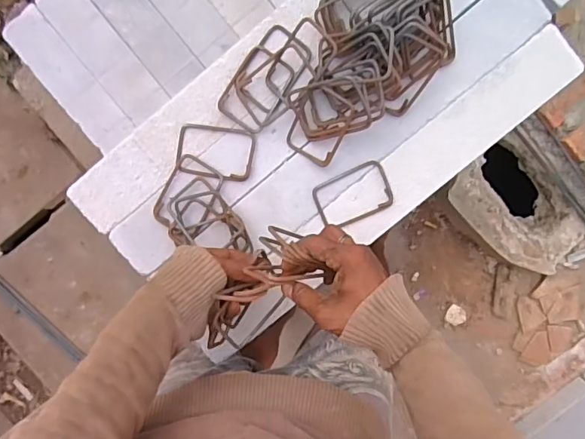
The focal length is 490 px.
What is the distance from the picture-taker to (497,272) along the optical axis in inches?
49.45

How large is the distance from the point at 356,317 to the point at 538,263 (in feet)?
3.09

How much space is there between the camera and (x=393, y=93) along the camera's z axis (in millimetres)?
585

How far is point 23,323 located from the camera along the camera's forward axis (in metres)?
1.48

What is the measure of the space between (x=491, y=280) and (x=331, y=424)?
88.7cm

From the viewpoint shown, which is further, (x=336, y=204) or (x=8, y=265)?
(x=8, y=265)

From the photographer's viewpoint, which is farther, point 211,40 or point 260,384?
point 211,40

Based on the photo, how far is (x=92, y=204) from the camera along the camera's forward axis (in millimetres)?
612

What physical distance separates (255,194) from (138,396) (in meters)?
0.28

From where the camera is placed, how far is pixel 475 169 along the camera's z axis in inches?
46.37

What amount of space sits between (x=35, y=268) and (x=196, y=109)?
1.11m

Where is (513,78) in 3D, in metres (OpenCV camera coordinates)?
(0.270, -0.171, 0.586)

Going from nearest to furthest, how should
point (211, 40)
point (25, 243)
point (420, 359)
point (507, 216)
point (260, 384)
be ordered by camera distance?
point (420, 359), point (260, 384), point (211, 40), point (507, 216), point (25, 243)

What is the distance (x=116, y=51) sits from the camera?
78.0 centimetres

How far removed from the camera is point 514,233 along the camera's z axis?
47.38 inches

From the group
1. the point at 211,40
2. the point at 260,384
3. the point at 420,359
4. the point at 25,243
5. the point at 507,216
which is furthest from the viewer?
the point at 25,243

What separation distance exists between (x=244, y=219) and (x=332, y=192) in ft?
0.38

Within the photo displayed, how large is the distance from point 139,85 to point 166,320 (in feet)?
1.55

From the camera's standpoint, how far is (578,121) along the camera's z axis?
1.14 m

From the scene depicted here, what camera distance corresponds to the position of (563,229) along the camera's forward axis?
4.034 ft

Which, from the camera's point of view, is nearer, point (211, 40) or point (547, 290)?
point (211, 40)

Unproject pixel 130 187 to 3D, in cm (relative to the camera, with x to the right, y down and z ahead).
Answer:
(-20.3, -4.0, 61.2)

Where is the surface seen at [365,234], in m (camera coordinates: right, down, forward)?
(0.093, 0.019, 0.618)
